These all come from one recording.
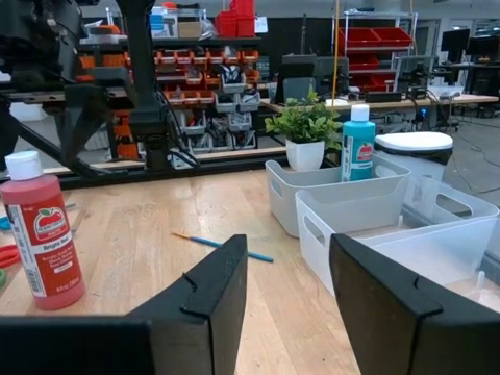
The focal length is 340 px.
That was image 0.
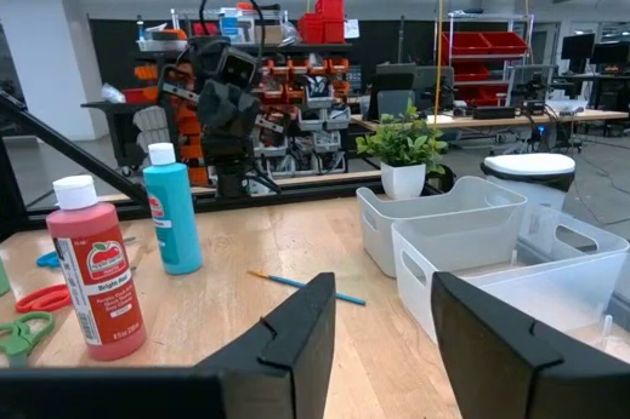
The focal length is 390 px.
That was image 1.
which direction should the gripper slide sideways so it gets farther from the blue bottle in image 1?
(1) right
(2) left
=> (1) right
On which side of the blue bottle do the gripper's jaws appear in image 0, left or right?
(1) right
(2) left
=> (2) left
